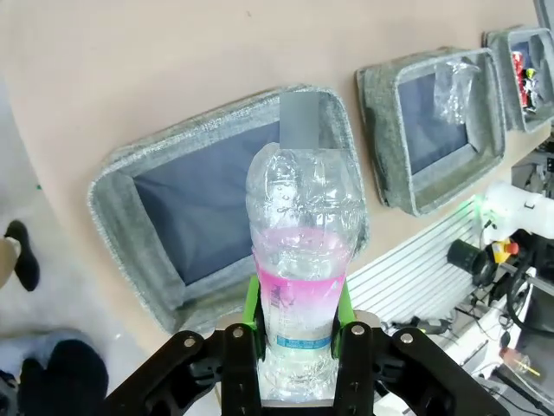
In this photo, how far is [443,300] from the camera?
2.994ft

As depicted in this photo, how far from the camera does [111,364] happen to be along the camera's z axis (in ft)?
4.176

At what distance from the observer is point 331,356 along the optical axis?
129 mm

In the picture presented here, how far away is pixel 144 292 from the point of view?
0.329 m

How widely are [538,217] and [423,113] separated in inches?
21.39

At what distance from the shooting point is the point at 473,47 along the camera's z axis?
0.487 metres

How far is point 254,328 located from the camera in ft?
0.378

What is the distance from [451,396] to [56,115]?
0.420 m

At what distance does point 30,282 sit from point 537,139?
1.942 metres

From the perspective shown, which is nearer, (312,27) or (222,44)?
(222,44)

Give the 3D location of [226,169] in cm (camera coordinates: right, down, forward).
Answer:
(-6.8, -5.4, 38.4)

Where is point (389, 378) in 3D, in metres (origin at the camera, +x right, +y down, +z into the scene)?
(0.040, 0.061, 0.100)

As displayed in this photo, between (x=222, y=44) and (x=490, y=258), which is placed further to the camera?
(x=490, y=258)

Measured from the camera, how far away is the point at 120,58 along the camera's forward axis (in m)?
0.302

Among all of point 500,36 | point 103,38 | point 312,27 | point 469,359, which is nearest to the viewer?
point 103,38

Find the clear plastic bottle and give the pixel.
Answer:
(303, 260)

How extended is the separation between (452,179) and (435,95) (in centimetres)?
15.2

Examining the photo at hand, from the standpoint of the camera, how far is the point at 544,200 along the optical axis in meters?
0.667
